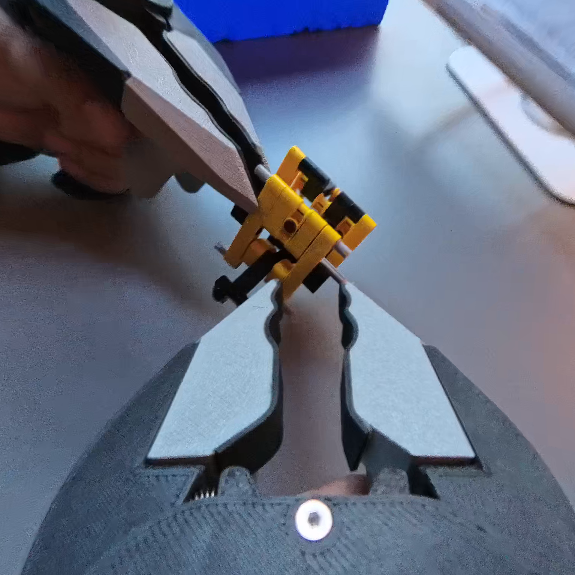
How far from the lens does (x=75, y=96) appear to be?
0.504 feet

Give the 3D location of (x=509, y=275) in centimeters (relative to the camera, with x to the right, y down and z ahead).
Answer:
(17.7, -0.8, 22.4)

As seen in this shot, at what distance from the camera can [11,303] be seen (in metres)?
0.20

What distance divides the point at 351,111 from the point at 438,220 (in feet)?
0.46

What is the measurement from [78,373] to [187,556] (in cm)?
17.3

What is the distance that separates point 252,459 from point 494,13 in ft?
1.12

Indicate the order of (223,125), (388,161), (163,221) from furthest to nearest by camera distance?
(388,161) → (163,221) → (223,125)

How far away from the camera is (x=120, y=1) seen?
155 mm

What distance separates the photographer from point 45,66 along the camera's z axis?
0.15 m

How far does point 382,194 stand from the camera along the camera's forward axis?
0.26 metres

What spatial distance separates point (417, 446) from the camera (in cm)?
6.0

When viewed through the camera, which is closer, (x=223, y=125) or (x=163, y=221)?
(x=223, y=125)

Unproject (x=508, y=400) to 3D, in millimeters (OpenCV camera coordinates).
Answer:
(147, 76, 180)

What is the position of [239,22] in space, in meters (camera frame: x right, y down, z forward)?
(-0.043, -0.255, 0.326)

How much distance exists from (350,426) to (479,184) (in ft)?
0.93

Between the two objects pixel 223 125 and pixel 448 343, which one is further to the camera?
pixel 448 343

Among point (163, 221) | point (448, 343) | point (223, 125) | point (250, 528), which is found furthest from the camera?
point (163, 221)

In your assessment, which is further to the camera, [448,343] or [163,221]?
[163,221]

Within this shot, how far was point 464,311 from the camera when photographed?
209mm

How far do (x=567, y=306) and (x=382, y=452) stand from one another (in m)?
0.25

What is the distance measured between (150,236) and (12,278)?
0.09 m

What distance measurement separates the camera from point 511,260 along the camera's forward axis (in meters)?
0.23

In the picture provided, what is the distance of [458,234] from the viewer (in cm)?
24.1
